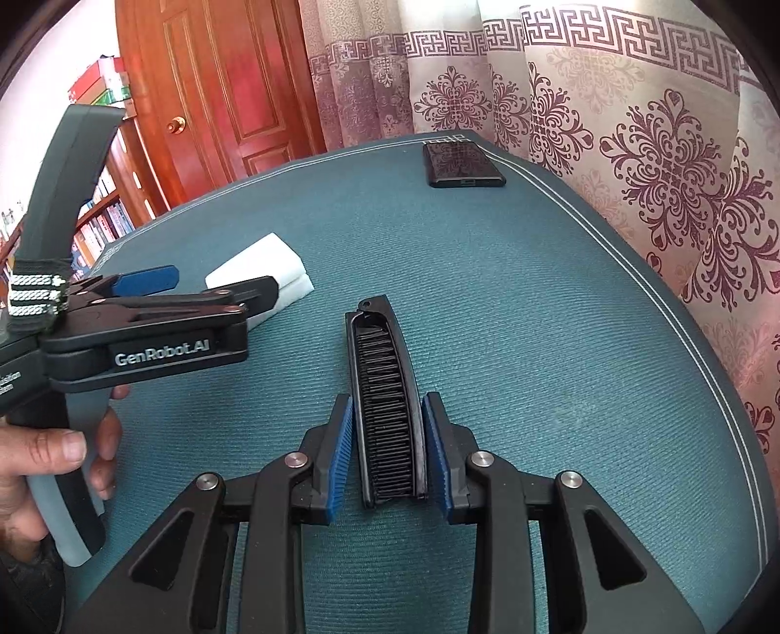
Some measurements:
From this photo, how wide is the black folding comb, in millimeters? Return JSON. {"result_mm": 26}
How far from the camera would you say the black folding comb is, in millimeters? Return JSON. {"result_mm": 116}
